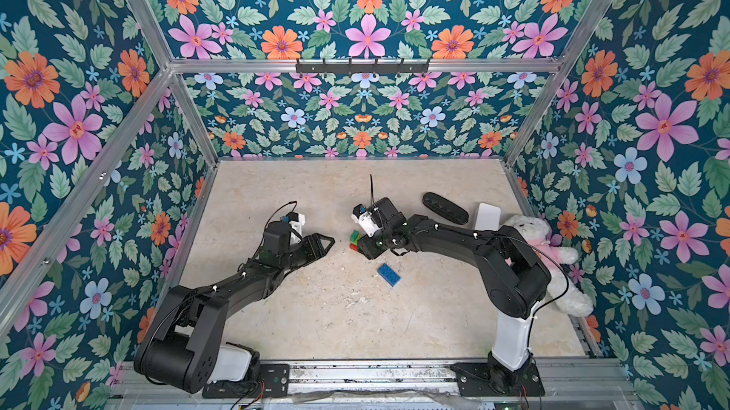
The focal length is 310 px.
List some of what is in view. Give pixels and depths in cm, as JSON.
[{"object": "blue lego brick", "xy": [391, 277], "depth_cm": 90.4}, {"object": "black oval remote", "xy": [434, 202], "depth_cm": 105.8}, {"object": "black hook rail", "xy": [399, 68], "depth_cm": 93.2}]
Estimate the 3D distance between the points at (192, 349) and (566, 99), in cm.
114.9
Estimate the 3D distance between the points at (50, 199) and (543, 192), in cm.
133.1
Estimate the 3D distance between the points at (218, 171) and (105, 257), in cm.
51.8
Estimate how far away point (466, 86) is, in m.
1.025
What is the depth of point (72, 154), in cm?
64.8
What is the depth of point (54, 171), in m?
0.612
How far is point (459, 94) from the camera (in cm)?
103.8
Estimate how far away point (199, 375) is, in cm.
43.8
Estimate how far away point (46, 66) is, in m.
0.590
